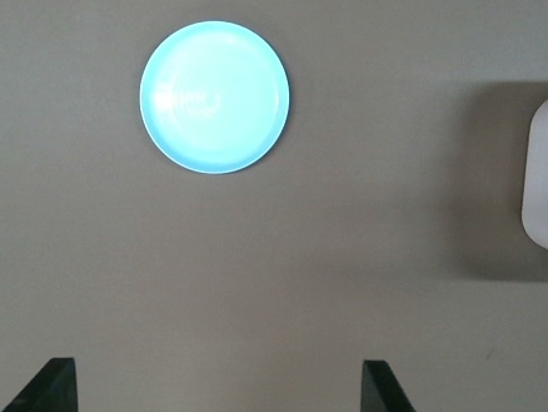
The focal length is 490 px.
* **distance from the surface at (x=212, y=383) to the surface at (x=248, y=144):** 33.0 centimeters
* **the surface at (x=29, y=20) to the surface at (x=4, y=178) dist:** 20.4 centimeters
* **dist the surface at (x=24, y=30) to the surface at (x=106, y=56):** 10.9 centimeters
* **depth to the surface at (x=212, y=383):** 66.4 centimeters
